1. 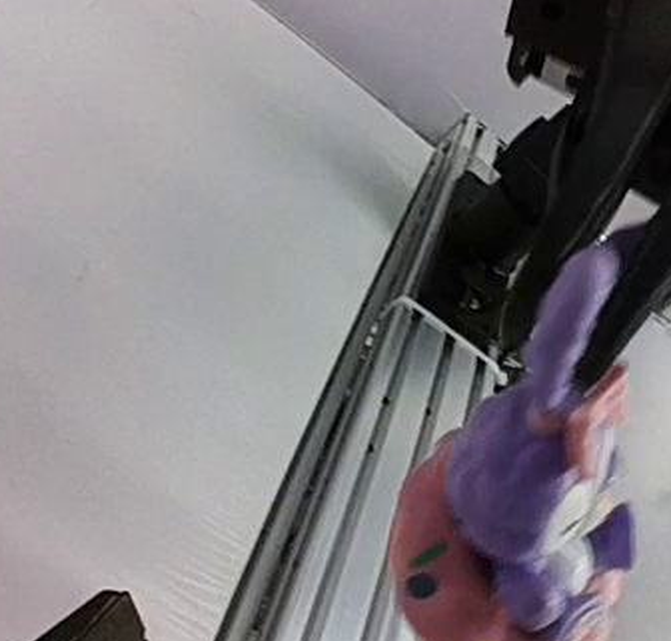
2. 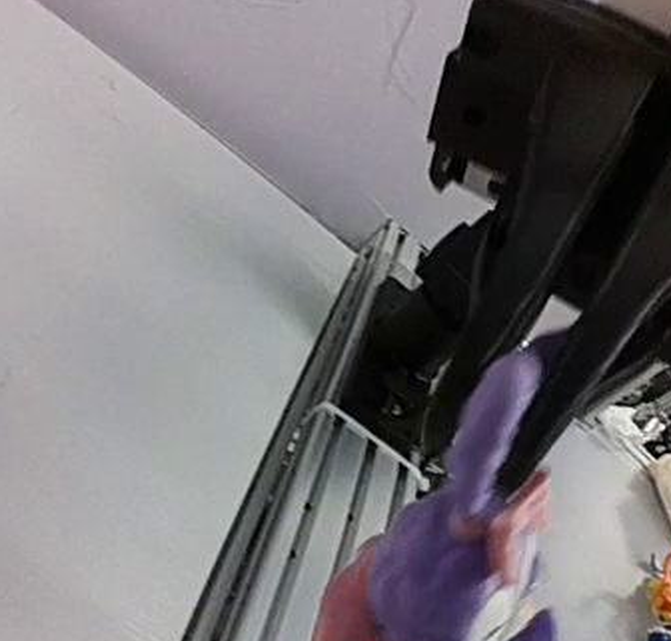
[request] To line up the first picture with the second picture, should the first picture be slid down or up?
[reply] down
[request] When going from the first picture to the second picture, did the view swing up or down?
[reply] up
